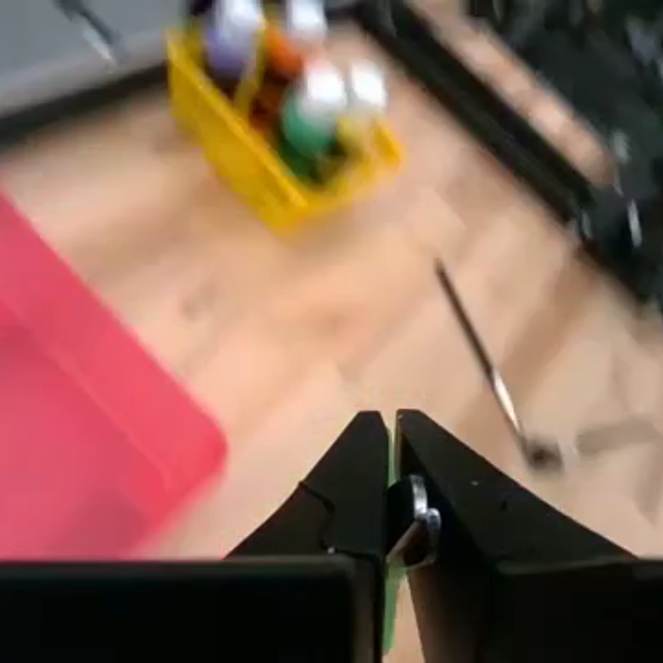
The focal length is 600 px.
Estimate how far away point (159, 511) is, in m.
0.303
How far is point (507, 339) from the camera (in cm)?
47.6
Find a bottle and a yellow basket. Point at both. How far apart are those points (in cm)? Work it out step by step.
Bottle: pixel (232, 30), depth ≈ 36.9 cm
Yellow basket: pixel (286, 201), depth ≈ 39.1 cm
Gap in the image plane ≈ 10.7 cm
Depth gap = 39.1 − 36.9 = 2.2 cm
Total distance = √(gap in the image plane² + depth gap²) = √(10.7² + 2.2²) = 10.9 cm
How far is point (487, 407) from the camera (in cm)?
43.2
